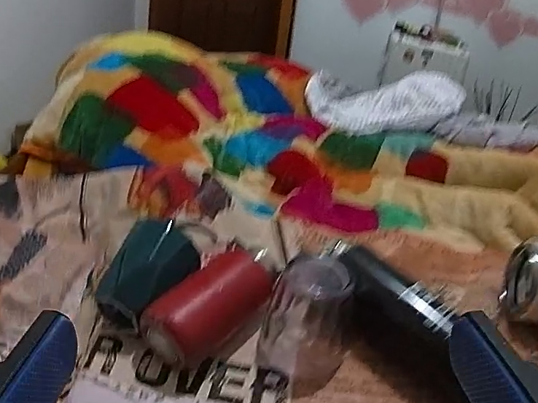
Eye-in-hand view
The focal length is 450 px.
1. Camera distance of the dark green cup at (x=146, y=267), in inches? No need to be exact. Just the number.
14
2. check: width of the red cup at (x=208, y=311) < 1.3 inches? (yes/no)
no
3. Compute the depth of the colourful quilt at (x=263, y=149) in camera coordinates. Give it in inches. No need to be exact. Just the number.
35
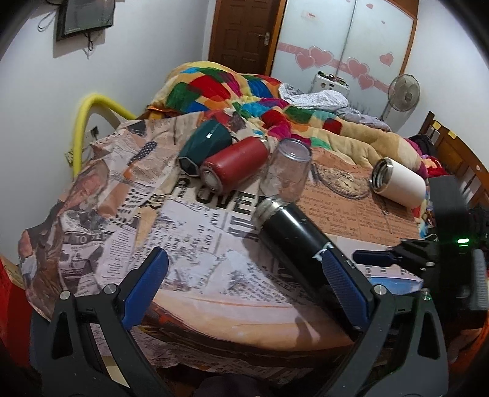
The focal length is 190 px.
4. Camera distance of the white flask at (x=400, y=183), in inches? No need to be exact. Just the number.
11
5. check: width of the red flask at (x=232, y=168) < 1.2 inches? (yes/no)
no
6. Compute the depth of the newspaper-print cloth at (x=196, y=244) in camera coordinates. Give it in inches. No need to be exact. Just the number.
9
